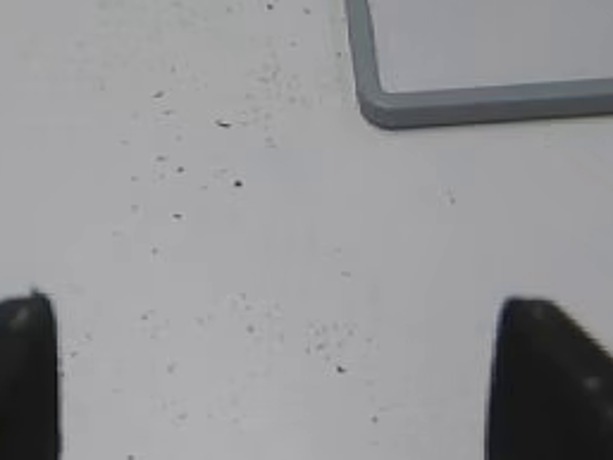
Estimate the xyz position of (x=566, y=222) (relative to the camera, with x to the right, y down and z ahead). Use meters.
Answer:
(0.083, -0.003, 0.384)

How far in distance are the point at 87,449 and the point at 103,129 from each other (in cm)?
11.3

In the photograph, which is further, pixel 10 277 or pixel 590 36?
pixel 590 36

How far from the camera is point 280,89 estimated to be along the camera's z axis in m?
0.41

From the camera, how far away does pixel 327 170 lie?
39.5 cm

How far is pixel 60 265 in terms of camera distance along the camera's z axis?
378mm

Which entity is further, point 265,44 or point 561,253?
point 265,44

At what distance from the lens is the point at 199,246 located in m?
0.38

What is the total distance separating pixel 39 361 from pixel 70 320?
26.5 cm

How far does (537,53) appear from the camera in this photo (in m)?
0.41

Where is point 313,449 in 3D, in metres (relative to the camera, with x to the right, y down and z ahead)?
(0.002, 0.062, 0.346)

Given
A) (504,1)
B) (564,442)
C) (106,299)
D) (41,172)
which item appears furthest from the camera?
(504,1)

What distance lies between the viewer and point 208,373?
14.12 inches

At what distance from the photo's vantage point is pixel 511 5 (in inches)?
16.65

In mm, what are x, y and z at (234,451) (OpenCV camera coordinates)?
(-21, 63, 346)

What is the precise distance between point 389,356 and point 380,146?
77 millimetres

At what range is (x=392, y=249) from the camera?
37.9 cm

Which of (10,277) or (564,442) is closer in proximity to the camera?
(564,442)

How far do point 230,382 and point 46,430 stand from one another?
0.24 meters

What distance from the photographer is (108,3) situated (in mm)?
435

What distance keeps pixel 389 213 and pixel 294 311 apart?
0.05 metres

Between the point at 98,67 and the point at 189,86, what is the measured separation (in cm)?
3.5

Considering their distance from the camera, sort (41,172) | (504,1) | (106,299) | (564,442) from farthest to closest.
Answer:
(504,1)
(41,172)
(106,299)
(564,442)
